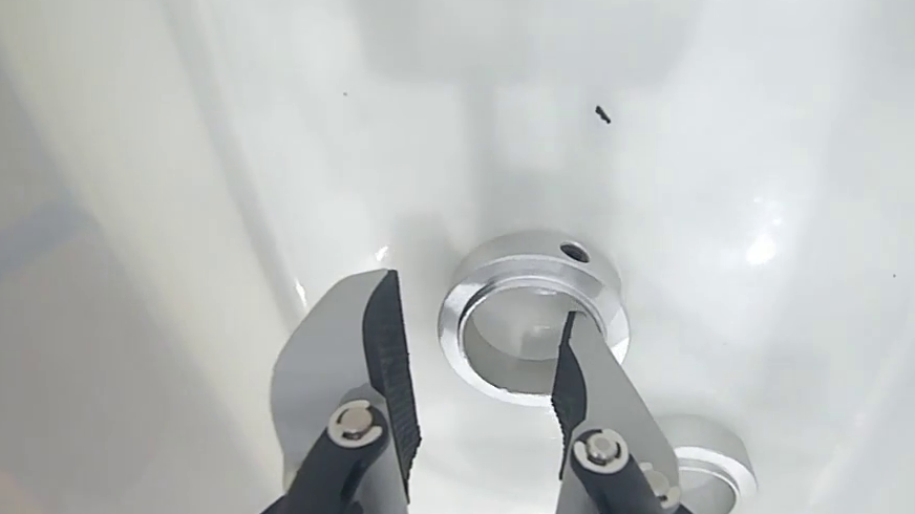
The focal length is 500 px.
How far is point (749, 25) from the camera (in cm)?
9.5
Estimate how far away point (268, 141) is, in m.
0.120
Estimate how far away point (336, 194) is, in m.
0.127
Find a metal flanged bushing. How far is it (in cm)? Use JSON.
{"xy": [515, 291], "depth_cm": 13.1}
